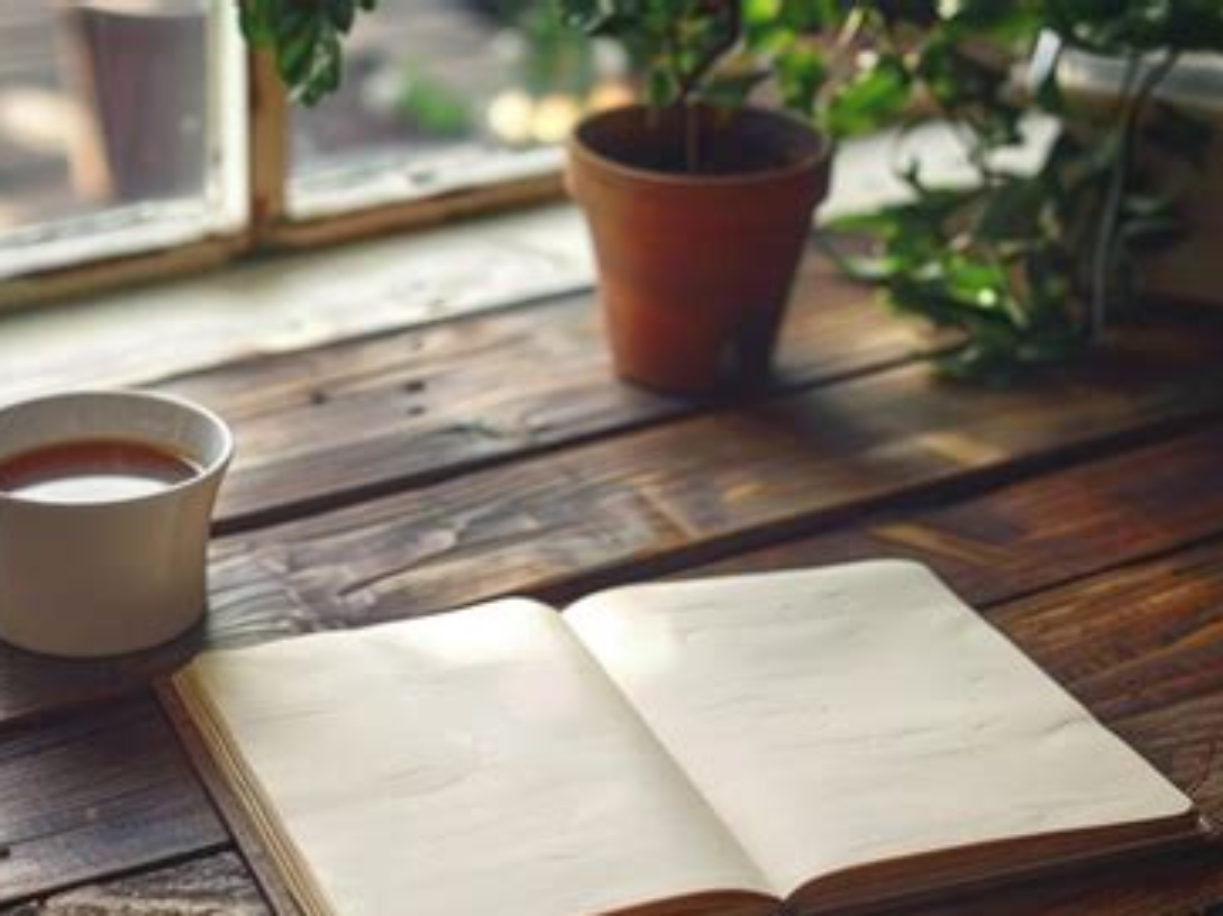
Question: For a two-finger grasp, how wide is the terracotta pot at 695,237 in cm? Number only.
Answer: 11.1

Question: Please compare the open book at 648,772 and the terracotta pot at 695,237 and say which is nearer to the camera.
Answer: open book

